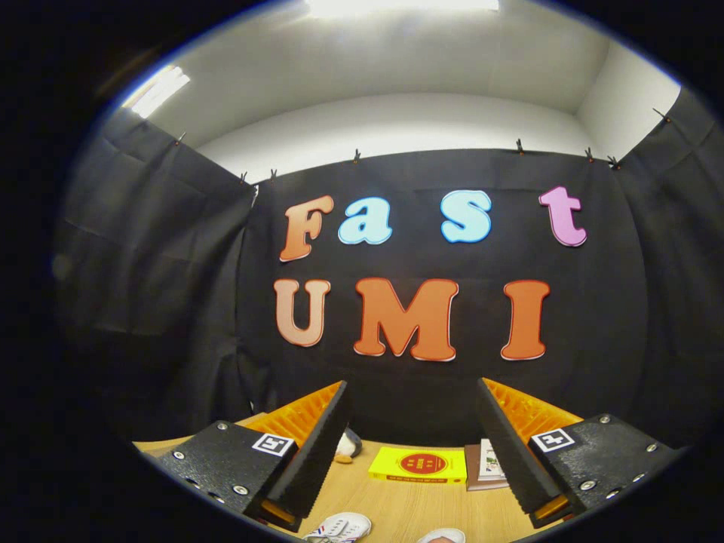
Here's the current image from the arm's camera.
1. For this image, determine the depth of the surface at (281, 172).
Approx. 1748mm
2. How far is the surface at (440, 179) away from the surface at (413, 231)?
Approx. 316mm
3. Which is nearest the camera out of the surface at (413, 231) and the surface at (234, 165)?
The surface at (413, 231)
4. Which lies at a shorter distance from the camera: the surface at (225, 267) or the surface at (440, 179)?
The surface at (440, 179)
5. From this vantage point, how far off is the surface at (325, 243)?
Approx. 1111mm
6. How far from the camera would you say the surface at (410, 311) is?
Approx. 847mm
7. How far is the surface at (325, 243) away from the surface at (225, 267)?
Approx. 617mm
